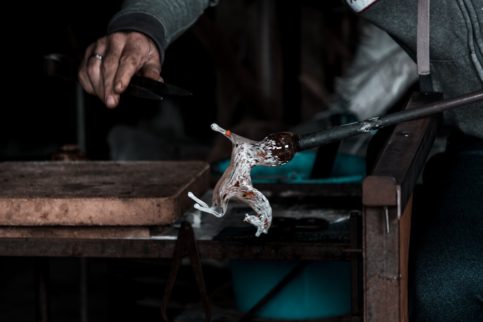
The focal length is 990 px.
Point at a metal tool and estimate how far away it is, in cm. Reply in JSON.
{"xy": [133, 88], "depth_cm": 145.1}
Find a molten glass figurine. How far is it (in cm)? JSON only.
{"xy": [243, 179], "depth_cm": 128.5}
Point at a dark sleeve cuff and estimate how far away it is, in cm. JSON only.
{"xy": [141, 27], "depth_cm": 152.0}
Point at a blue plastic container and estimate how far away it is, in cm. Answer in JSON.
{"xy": [297, 293], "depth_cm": 165.3}
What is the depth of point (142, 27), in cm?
152.2
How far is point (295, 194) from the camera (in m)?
1.794
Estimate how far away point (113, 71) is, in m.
1.450
